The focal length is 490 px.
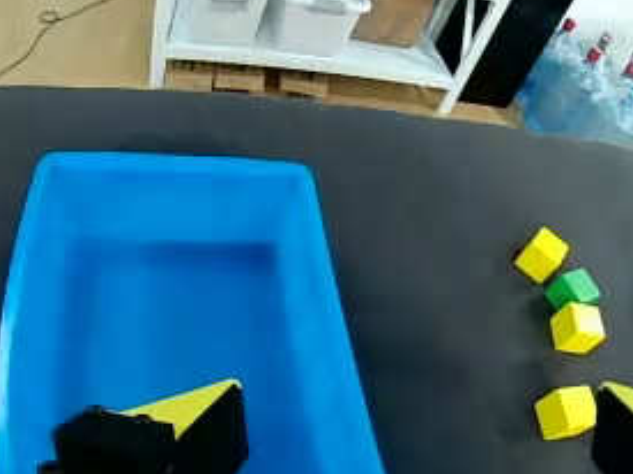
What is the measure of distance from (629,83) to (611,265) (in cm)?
169.8

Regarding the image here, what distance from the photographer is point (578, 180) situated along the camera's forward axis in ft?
1.650

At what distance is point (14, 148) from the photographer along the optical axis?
0.337 metres

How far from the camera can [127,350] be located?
0.269 m

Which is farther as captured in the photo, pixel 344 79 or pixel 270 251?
pixel 344 79

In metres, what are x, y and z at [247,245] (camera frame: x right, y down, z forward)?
(-0.048, 0.006, 0.336)

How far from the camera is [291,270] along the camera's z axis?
30.4cm

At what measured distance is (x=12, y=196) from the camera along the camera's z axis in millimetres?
312

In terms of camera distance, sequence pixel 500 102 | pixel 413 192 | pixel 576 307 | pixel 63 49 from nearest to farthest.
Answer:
pixel 576 307
pixel 413 192
pixel 63 49
pixel 500 102

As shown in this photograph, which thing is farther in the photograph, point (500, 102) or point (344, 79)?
point (500, 102)

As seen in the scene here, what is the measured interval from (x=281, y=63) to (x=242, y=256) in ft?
4.478

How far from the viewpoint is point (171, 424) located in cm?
8.1

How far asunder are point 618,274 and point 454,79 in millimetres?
1490

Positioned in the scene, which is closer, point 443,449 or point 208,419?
point 208,419

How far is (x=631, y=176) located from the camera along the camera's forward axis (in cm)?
55.3

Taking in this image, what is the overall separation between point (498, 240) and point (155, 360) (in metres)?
0.297

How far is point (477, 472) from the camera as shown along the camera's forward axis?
26.9cm

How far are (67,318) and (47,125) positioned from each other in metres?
0.184

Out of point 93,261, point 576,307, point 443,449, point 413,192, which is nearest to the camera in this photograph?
point 443,449

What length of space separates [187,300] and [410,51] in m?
1.732

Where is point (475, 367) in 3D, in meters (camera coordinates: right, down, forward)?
(0.109, 0.093, 0.320)

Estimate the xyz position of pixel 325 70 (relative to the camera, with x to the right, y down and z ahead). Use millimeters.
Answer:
(18, -573, 1611)

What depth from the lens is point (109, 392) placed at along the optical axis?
25.0 cm
